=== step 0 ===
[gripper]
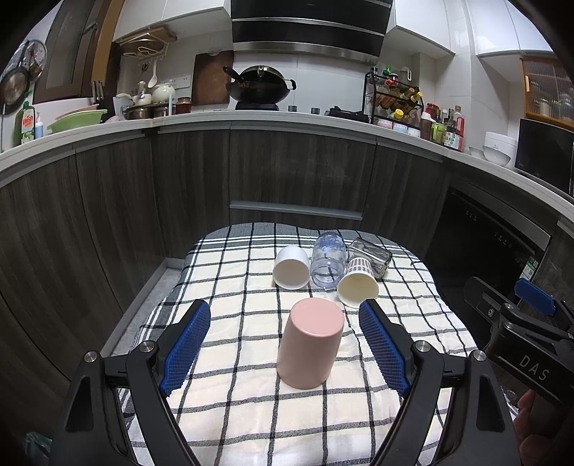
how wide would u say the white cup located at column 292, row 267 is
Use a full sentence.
Width-wise, the white cup located at column 292, row 267 comes in at 6.4 cm.
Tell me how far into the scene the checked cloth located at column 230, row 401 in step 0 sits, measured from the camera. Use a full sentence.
The camera is separated from the checked cloth located at column 230, row 401 in step 0 by 21.0 cm.
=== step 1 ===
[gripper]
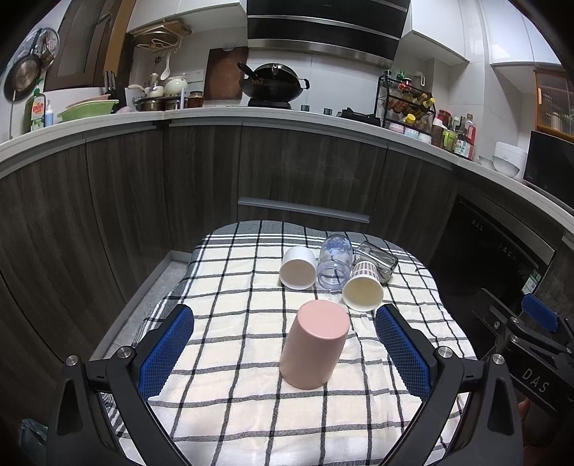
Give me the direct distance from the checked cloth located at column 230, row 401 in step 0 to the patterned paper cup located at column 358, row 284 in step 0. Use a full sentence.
Measured in 3D, the distance from the checked cloth located at column 230, row 401 in step 0 to the patterned paper cup located at column 358, row 284 in step 0 is 27.5 cm.
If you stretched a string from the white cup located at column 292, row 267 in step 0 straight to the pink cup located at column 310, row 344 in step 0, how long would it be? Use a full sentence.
In the real scene, the white cup located at column 292, row 267 in step 0 and the pink cup located at column 310, row 344 in step 0 are separated by 19.9 cm, point to point.
